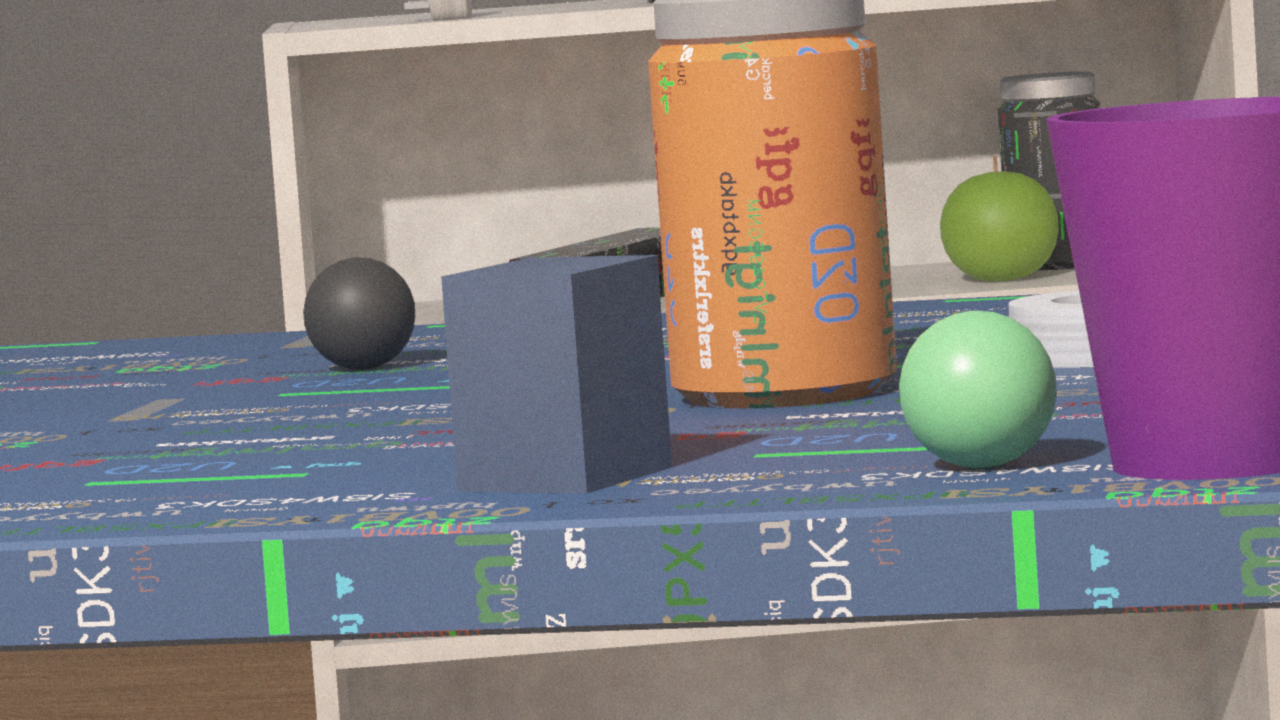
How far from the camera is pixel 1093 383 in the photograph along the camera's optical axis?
1.356 meters

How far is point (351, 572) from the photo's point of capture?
1159mm

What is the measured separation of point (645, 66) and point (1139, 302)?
5.870 feet

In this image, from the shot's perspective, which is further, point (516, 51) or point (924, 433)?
point (516, 51)

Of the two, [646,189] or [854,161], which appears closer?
[854,161]

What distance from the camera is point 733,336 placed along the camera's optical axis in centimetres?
134.7

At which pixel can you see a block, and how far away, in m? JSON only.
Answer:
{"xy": [557, 374], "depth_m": 1.193}

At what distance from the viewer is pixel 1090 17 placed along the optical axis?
2.920m

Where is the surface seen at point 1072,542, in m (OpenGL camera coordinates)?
(0.111, -0.047, -1.118)

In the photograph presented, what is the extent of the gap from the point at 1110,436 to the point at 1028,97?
1670mm

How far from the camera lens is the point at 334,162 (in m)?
2.905

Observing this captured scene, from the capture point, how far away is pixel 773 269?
1.341 metres

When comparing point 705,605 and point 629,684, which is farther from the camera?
point 629,684

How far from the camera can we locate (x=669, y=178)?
53.44 inches

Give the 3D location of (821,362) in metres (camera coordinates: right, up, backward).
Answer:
(0.056, -0.001, -1.346)

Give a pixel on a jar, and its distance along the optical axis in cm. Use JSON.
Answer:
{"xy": [771, 202], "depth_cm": 133.9}

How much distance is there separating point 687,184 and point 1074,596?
0.902 ft

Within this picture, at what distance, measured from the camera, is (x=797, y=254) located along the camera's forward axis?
134.1 cm

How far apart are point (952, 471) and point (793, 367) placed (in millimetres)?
165
